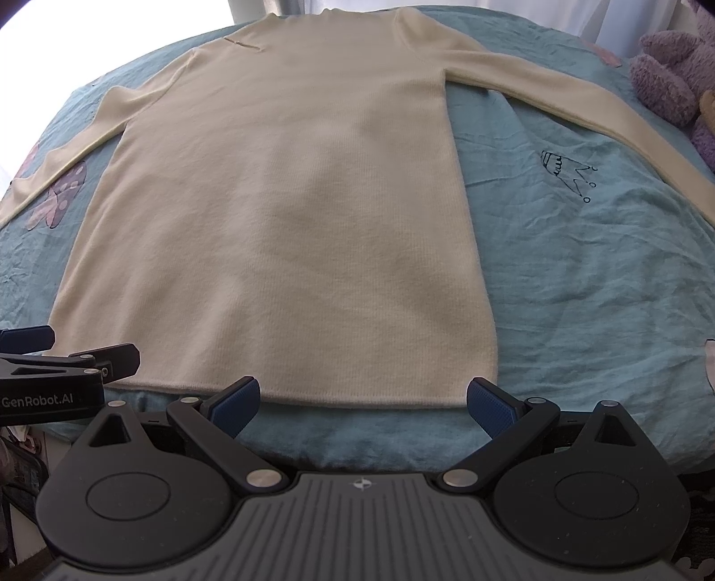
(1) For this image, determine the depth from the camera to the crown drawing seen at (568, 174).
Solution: The estimated depth of the crown drawing seen at (568, 174) from the camera is 24.6cm.
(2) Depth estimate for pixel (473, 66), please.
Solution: Looking through the camera, pixel (473, 66) is about 29.6cm away.
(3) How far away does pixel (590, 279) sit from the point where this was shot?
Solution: Relative to the camera, pixel (590, 279) sits at a depth of 20.9cm.
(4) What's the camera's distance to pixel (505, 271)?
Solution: The camera is separated from pixel (505, 271) by 22.1cm.
